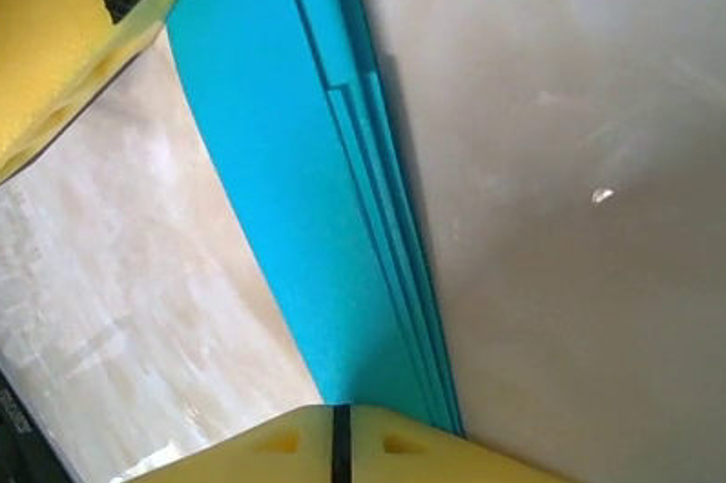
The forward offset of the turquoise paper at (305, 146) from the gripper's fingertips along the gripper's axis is 0.010 m.
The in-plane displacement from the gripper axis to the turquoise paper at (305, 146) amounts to 0.005 m left and 0.038 m up.
